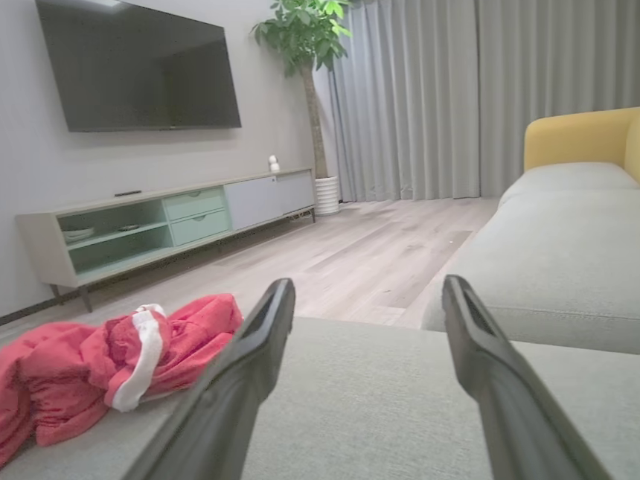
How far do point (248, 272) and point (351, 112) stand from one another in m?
2.617

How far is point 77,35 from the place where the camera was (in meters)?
2.089

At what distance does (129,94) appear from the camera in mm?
2327

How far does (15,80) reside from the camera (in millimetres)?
1951

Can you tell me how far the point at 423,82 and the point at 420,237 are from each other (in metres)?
2.012

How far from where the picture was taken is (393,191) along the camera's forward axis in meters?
4.078

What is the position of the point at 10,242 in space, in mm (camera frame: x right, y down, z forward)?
(-1518, 18, 1948)

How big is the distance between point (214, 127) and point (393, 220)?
60.65 inches

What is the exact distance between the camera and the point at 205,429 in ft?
0.222

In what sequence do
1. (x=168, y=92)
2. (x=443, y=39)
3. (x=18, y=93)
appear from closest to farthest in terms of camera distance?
(x=18, y=93), (x=168, y=92), (x=443, y=39)

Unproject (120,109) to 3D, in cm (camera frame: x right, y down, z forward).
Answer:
(-114.3, -75.1, 228.7)

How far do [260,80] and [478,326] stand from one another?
3574 mm

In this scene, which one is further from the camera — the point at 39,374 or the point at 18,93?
the point at 18,93

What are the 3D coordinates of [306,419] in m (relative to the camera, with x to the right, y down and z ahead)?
(-0.012, 0.164, 0.329)

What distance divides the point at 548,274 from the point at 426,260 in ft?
4.252

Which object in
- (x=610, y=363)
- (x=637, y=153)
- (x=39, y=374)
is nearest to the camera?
(x=610, y=363)

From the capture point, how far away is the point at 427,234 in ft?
7.965

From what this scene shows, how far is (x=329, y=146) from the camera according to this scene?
4086 millimetres

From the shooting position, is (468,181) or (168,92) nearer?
(168,92)

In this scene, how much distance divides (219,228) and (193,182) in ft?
1.664

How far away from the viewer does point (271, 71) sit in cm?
343.3

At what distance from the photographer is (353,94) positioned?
4.045m

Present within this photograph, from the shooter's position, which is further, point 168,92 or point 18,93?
point 168,92
